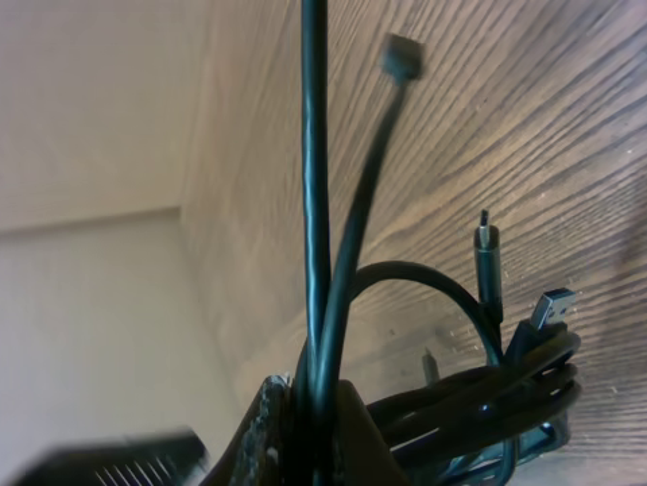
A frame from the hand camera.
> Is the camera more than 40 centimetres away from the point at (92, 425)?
yes
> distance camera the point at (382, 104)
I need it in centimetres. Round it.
approx. 29 centimetres
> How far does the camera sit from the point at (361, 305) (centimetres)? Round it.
approx. 37 centimetres
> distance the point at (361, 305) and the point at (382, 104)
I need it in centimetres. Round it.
approx. 17 centimetres
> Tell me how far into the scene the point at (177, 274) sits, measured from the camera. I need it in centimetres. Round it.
approx. 96 centimetres
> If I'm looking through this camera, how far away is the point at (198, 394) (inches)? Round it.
approx. 34 inches
